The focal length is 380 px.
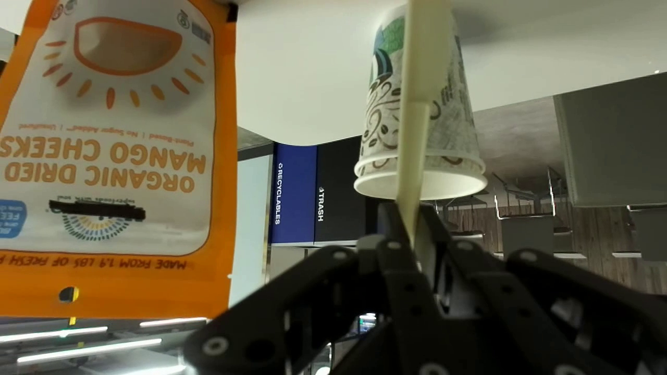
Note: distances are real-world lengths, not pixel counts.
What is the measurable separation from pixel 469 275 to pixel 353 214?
2194 mm

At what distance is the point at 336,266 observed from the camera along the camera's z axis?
11.4 cm

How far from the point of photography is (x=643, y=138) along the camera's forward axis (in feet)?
1.738

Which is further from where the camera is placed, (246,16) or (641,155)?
(641,155)

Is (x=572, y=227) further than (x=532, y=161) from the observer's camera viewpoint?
Yes

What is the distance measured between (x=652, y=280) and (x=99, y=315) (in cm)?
480.9

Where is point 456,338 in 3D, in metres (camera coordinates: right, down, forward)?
(0.027, 0.034, 0.087)

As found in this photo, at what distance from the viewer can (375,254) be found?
0.412 feet

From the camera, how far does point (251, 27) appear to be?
11.70 inches

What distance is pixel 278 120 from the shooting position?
1.560 feet

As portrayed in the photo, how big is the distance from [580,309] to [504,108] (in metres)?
2.420

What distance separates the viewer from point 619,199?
55.3 centimetres

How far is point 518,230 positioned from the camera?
13.020 ft

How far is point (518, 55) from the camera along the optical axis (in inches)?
12.78

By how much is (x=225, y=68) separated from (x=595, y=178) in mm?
554

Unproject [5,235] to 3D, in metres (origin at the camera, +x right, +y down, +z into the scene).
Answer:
(-0.163, 0.023, 0.190)

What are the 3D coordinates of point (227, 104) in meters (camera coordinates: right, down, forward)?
(-0.070, -0.054, 0.247)

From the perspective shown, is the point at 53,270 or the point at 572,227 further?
the point at 572,227

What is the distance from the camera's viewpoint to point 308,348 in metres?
0.106

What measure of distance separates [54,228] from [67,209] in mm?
11

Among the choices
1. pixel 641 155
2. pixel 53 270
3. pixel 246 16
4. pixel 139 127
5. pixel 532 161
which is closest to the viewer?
pixel 53 270

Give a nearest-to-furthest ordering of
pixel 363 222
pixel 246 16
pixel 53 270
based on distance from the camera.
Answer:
pixel 53 270 < pixel 246 16 < pixel 363 222
